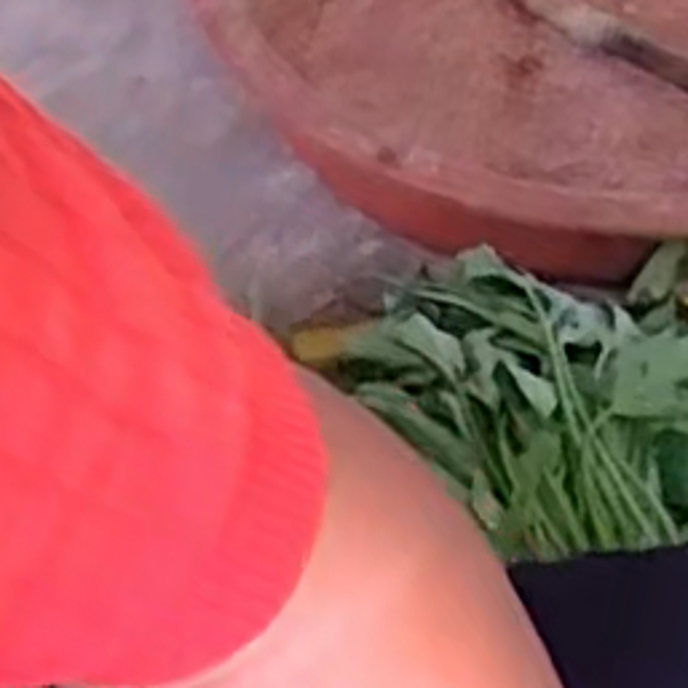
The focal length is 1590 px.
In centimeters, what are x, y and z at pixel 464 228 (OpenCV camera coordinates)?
(7.9, -7.5, 103.7)

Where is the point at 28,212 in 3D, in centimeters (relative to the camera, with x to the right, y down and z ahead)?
(-5.5, -2.3, 27.4)

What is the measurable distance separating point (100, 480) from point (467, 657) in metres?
0.11

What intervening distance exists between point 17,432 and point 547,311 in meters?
0.67

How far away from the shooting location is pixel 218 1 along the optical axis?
113.0 cm

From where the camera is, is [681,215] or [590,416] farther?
[681,215]

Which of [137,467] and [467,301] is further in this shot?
[467,301]

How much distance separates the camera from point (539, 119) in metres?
1.27

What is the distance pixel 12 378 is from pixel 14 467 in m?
0.01

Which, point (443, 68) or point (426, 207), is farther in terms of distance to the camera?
point (443, 68)

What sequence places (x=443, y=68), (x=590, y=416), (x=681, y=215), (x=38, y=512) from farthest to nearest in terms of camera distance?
(x=443, y=68)
(x=681, y=215)
(x=590, y=416)
(x=38, y=512)

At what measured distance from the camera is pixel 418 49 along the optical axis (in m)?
1.34

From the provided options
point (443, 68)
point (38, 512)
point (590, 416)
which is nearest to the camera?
point (38, 512)

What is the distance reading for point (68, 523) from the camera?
27.5 centimetres

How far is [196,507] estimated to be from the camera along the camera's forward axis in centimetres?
29.2

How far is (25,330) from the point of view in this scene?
265 mm

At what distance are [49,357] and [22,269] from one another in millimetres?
16

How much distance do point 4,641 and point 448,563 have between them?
0.377 feet

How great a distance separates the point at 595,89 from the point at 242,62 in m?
0.34

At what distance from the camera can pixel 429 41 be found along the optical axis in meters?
1.34

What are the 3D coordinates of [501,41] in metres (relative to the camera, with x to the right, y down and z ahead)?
(0.132, -0.253, 1.319)

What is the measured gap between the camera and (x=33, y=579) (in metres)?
0.27

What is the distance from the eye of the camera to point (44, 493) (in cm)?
26.9
